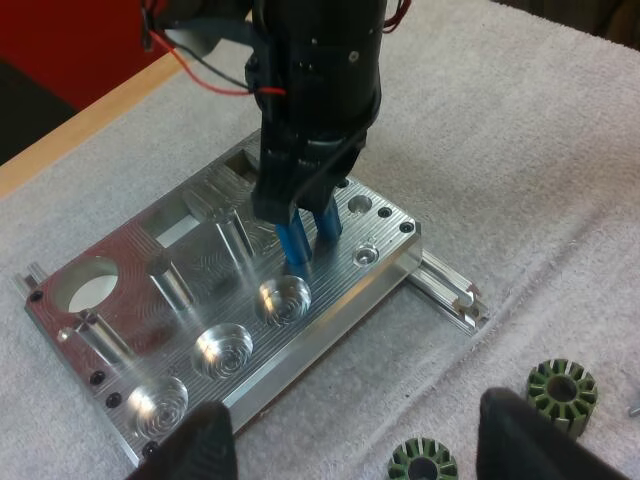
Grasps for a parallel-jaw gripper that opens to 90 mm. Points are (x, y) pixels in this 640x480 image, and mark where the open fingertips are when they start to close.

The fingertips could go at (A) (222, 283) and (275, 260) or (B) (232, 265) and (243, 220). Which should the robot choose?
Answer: B

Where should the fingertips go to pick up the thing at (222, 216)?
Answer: [[210, 254], [261, 232]]

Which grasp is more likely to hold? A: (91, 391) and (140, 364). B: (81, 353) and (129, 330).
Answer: B

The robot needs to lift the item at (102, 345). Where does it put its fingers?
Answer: [[81, 363], [130, 322]]

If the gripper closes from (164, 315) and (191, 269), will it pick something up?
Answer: Yes

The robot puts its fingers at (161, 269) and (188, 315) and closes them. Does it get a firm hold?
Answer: Yes

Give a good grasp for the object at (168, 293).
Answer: [[149, 307], [200, 275]]

